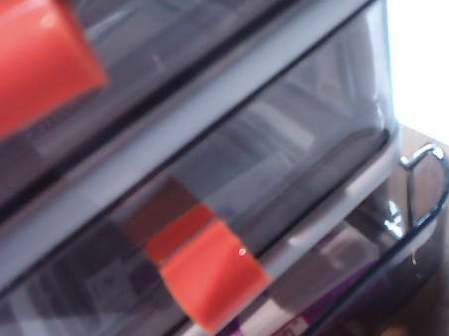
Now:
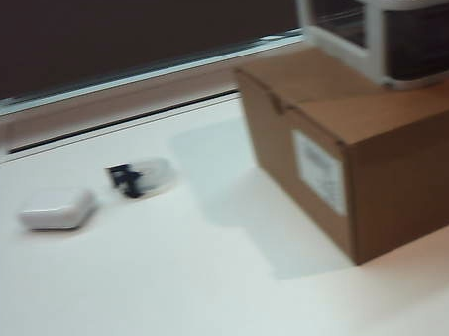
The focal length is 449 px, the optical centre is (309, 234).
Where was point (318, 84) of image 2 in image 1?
out of view
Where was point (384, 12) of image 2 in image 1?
out of view
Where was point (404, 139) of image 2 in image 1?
out of view
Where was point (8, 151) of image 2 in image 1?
out of view
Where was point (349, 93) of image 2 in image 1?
out of view
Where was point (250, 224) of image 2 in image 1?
out of view
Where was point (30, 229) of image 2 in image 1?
out of view
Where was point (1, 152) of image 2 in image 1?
out of view
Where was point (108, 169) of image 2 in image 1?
out of view
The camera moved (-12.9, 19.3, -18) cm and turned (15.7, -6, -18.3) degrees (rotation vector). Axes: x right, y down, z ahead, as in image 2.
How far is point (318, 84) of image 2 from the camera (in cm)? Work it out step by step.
In image 1: out of view, so can't triangulate
Depth by eye ≈ 32.0 cm
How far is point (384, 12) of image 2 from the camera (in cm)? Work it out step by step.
In image 1: out of view, so can't triangulate
Depth by eye ≈ 27.8 cm
